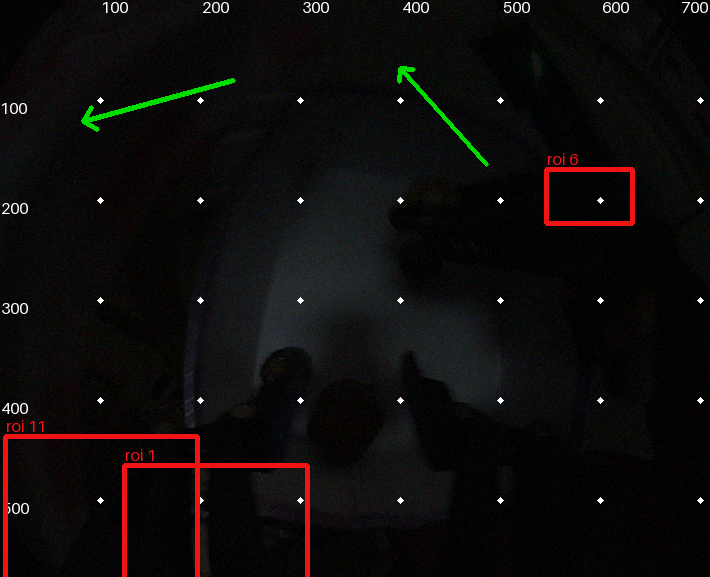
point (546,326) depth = 20.0 cm.
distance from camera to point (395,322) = 25.5 cm.
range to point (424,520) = 10.4 cm.
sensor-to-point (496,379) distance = 24.9 cm.
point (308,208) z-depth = 28.3 cm.
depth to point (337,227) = 28.0 cm.
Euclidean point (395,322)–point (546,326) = 14.6 cm.
